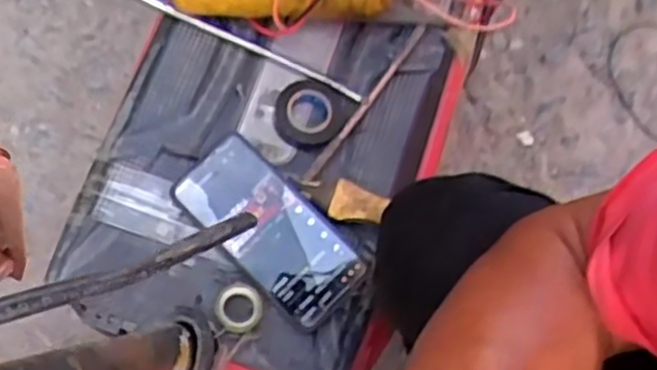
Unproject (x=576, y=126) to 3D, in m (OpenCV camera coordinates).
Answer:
(0.347, -0.082, 1.089)

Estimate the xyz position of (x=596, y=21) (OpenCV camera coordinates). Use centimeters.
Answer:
(39.8, -24.3, 117.0)

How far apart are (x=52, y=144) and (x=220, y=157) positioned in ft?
1.67

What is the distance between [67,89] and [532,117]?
26.33 inches

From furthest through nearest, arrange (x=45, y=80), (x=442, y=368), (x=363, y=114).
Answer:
(x=45, y=80) → (x=363, y=114) → (x=442, y=368)

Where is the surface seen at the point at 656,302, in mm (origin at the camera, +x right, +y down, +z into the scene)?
(140, 51, 331)

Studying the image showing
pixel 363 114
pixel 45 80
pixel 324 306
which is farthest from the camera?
pixel 45 80

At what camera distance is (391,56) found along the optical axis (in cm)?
68.6

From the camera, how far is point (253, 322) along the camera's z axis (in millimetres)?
582

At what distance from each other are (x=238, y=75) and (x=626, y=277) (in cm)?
42.3

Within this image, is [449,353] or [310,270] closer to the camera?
[449,353]

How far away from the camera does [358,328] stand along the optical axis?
23.68 inches

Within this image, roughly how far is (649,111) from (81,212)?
0.84m

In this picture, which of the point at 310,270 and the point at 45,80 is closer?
the point at 310,270

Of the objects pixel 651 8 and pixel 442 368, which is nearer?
pixel 442 368

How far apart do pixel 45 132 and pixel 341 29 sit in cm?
54.4

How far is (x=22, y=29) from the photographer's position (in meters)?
1.07

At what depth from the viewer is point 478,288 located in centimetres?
37.6

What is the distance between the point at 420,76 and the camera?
69.0 cm

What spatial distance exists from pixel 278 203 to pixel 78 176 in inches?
19.93

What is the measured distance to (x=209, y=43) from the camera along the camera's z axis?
2.253 feet

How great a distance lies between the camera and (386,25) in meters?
0.70

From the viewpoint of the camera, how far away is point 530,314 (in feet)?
1.16
